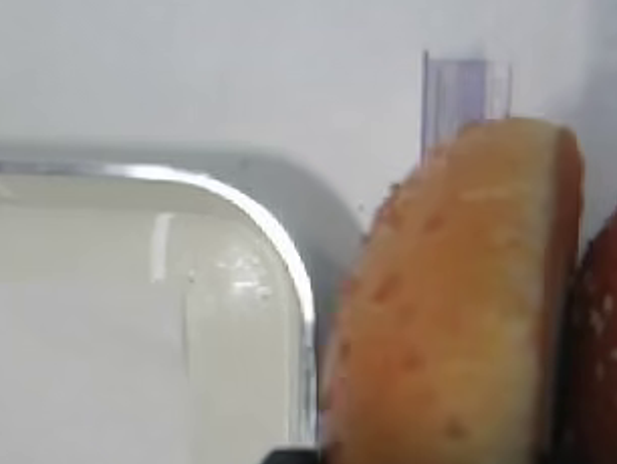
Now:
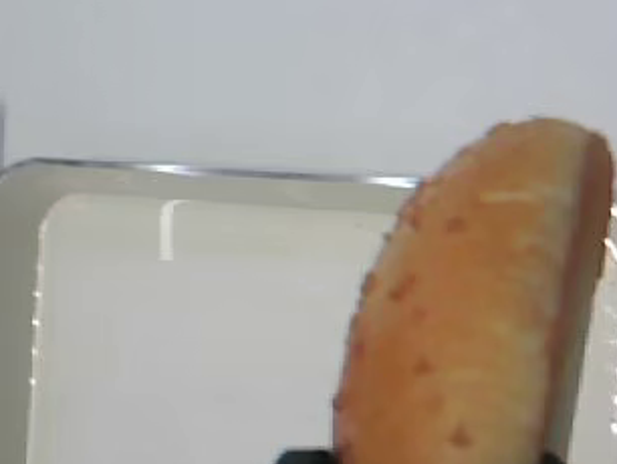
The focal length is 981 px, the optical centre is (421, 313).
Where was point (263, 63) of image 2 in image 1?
out of view
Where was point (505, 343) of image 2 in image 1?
moved
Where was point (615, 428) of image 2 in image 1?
out of view
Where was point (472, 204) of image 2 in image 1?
moved
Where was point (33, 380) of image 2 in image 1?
out of view
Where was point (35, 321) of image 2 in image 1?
out of view
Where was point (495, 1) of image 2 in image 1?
out of view
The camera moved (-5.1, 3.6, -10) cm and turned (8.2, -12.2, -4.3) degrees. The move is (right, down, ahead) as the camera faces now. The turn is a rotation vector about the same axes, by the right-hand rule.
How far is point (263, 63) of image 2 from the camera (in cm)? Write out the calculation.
Same point in image 1: out of view, so can't triangulate
Estimated depth ≈ 35.8 cm
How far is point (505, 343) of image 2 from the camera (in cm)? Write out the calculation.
Same point in image 1: it moved, so can't triangulate
Estimated depth ≈ 10.5 cm
